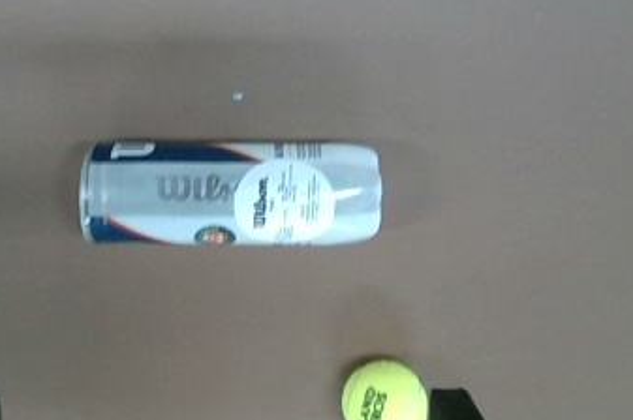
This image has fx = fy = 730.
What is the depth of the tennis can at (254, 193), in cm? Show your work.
Actual size ~ 21.0 cm
Edge pixels: (79, 193), (382, 193)
Size in the image = 382 - 79 = 303 px
Depth = focal length * actual size / size in the image = 730 * 21.0 / 303 = 50.6 cm
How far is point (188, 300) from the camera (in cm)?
59.7
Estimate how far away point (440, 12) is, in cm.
54.6
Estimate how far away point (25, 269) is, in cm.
58.8
